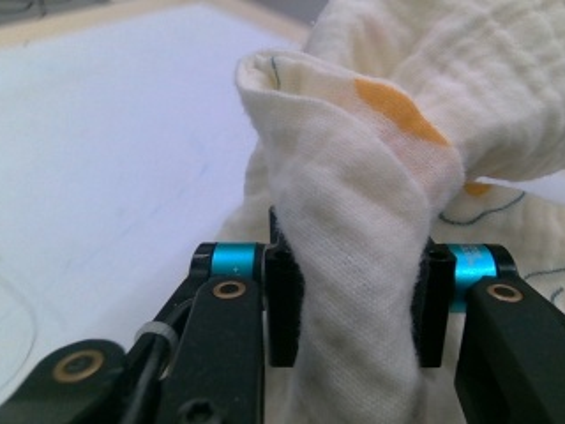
Checking: how far is the surface at x=133, y=241 from my camera right now, in m? Format: JSON
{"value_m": 0.203}
Locate a cream cloth and estimate the distance from the camera (m). Format: JSON
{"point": [426, 177], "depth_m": 0.079}
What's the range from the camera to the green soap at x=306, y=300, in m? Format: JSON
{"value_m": null}
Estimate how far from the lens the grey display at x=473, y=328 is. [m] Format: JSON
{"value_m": null}
How far back from the lens is the surface at x=173, y=52, in m? Format: JSON
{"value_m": 0.346}
